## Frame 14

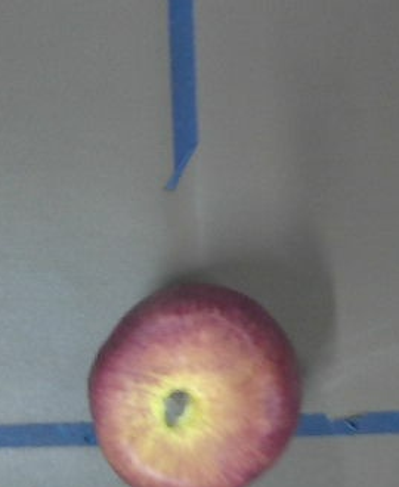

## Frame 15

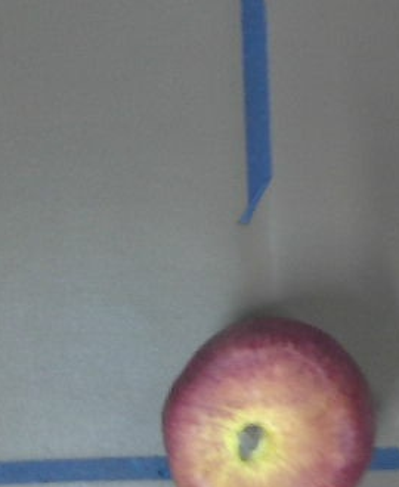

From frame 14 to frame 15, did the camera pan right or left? left
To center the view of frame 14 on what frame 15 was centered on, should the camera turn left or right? left
